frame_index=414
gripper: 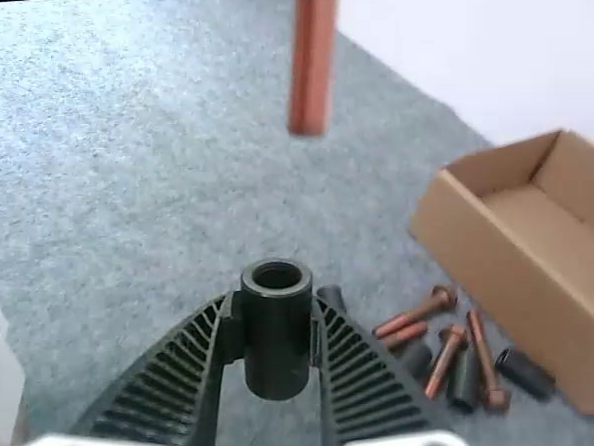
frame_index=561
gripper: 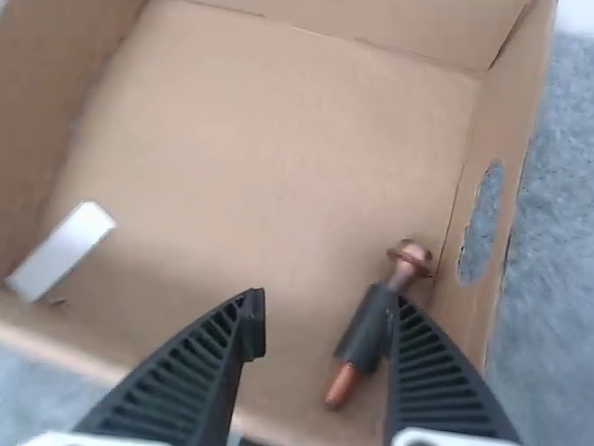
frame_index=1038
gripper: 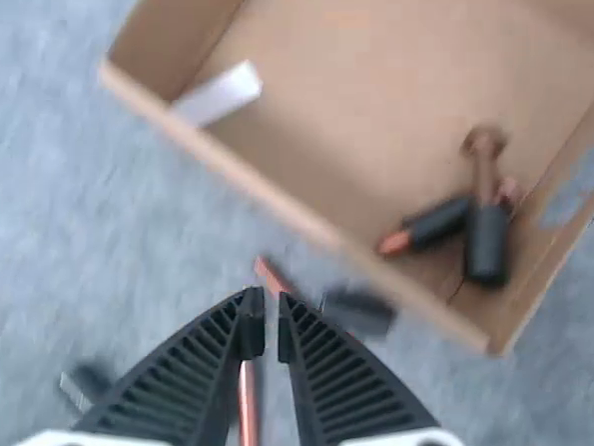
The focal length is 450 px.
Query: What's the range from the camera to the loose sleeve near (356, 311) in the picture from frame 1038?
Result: 0.216 meters
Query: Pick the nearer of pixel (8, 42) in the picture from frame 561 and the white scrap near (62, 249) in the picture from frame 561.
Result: pixel (8, 42) in the picture from frame 561
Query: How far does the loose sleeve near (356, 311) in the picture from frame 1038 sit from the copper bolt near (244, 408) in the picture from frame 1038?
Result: 0.072 meters
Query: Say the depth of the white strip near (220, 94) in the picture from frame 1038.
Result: 0.244 meters
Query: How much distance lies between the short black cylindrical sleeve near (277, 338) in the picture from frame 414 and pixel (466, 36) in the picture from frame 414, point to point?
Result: 0.494 meters
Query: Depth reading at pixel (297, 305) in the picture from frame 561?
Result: 0.197 meters
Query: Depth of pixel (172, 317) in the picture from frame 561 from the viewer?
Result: 0.197 meters
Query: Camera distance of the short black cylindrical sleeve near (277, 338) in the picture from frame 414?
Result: 0.124 meters
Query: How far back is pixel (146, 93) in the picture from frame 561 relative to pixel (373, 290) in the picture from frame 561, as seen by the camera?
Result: 0.036 meters
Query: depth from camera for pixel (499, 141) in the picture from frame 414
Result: 0.516 meters
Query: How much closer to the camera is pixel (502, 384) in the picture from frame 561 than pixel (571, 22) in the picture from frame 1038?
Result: 0.058 meters
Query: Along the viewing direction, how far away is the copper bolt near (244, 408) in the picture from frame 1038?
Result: 0.217 meters
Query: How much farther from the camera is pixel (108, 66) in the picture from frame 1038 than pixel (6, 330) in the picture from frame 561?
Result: 0.062 meters
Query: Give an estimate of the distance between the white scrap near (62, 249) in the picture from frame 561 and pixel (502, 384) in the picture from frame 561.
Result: 0.201 meters
